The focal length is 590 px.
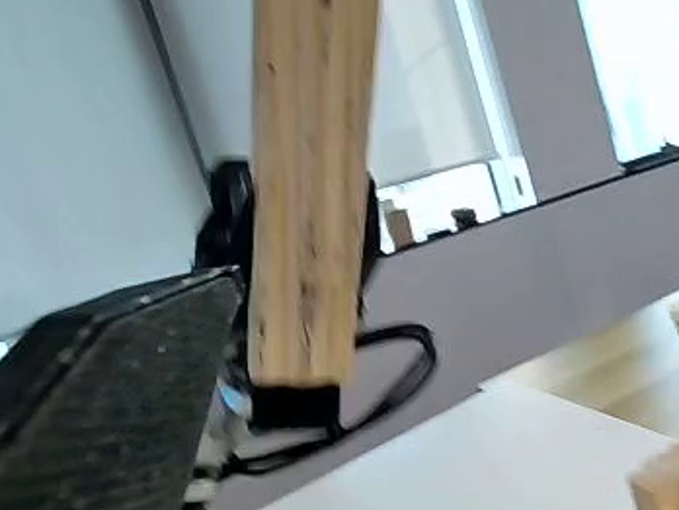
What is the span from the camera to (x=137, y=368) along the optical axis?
0.077m

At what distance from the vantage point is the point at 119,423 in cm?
7.5

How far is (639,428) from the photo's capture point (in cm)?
71.6

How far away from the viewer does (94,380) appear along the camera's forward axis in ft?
0.232

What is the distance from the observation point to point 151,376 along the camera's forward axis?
0.262 feet

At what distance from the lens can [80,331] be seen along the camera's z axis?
0.238 ft

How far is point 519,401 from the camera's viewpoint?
938 mm
